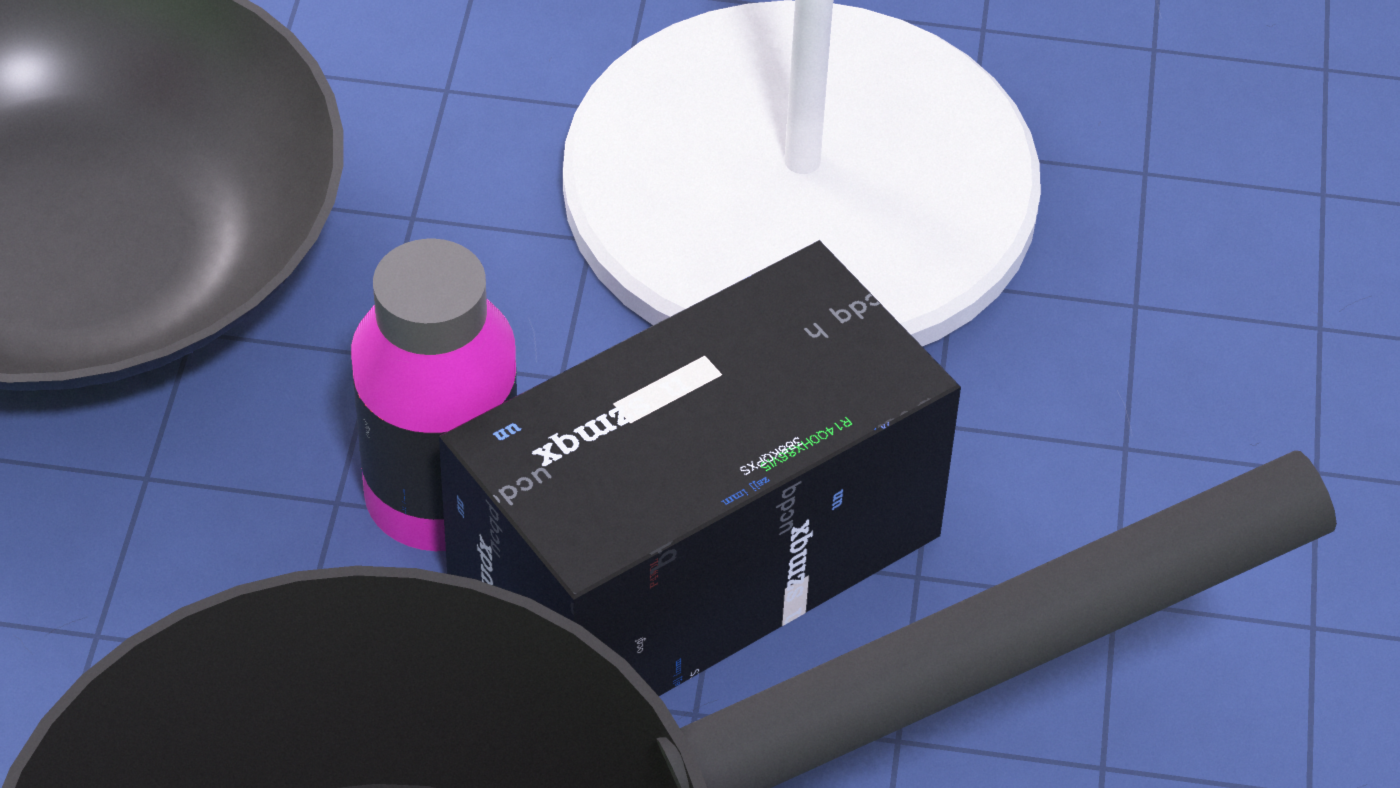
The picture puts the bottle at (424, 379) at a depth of 86.2 cm.
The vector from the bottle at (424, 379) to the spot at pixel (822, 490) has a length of 11.0 cm.
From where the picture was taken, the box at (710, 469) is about 84.8 cm away.
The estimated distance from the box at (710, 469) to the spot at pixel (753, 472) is 1.1 cm.
